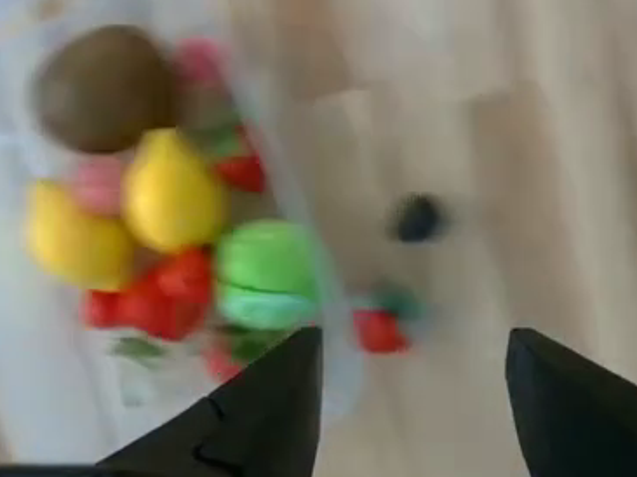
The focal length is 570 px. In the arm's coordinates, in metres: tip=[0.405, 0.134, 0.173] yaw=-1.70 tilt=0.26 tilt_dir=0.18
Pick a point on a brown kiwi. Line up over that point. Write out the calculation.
Brown kiwi: pixel (105, 82)
Where the gripper would land: (425, 262)
Gap right in the picture ≈ -0.137 m
Gap up in the picture ≈ 0.083 m
Picture right, in the arm's axes = (cos(yaw), sin(yaw)) = (cos(-1.70), sin(-1.70)) = (-0.129, -0.992)
Picture up, in the arm's axes = (-sin(yaw), cos(yaw)) = (0.992, -0.129)
Move = gap right × picture right + gap up × picture up = -0.137 × (-0.129, -0.992) + 0.083 × (0.992, -0.129) = (0.100, 0.125) m
Target = tip + move = (0.405, 0.134) + (0.100, 0.125) = (0.505, 0.259) m
Distance to move = √(0.100² + 0.125²) = 0.160 m
Already lined up (within 0.02 m)? 0.160 ≥ 0.02, so no
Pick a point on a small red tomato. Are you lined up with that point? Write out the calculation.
Small red tomato: pixel (380, 333)
Where the gripper would land: (425, 262)
Gap right in the picture ≈ -0.022 m
Gap up in the picture ≈ -0.033 m
Picture right, in the arm's axes = (cos(yaw), sin(yaw)) = (cos(-1.70), sin(-1.70)) = (-0.129, -0.992)
Picture up, in the arm's axes = (-sin(yaw), cos(yaw)) = (0.992, -0.129)
Move = gap right × picture right + gap up × picture up = -0.022 × (-0.129, -0.992) + (-0.033) × (0.992, -0.129) = (-0.030, 0.026) m
Target = tip + move = (0.405, 0.134) + (-0.030, 0.026) = (0.375, 0.160) m
Distance to move = √((-0.030)² + 0.026²) = 0.040 m
Lined up (within 0.02 m)? 0.040 ≥ 0.02, so no
